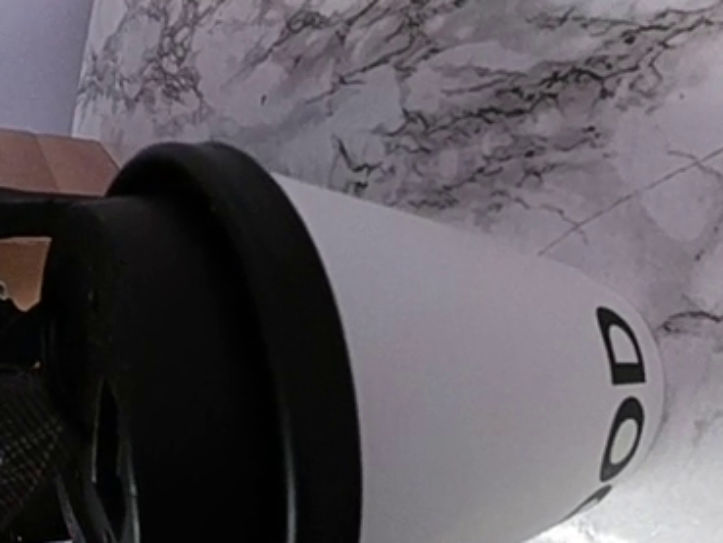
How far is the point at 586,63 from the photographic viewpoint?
0.178 meters

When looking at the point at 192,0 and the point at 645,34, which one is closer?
the point at 645,34

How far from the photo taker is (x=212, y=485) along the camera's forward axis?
75 mm

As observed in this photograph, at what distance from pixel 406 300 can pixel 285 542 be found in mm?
36

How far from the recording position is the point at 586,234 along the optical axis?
0.572ft

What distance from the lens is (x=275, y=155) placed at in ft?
1.022

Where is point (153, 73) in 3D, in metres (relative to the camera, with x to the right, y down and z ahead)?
(-0.153, -0.147, 0.471)

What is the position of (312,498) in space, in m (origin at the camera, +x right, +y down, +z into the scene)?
(-0.006, 0.026, 0.075)

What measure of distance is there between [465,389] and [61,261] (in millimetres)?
69

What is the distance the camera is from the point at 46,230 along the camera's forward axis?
15.2 cm

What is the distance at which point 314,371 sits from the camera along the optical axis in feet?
0.254

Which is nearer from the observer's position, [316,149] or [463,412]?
[463,412]

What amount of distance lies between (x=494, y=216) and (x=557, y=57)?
5.1 cm

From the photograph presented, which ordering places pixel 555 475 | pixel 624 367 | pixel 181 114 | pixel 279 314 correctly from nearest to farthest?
pixel 279 314, pixel 555 475, pixel 624 367, pixel 181 114

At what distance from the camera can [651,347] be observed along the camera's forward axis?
0.149 metres

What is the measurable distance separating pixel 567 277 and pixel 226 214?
81mm

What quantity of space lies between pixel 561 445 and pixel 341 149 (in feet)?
0.597

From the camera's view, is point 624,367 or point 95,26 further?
point 95,26

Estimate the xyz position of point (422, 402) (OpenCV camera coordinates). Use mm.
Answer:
(8, 17, 86)

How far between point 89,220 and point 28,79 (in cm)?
72.3

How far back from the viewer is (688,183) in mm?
151

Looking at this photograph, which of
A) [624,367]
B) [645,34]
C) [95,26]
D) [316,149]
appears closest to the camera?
[624,367]

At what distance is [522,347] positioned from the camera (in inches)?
4.16
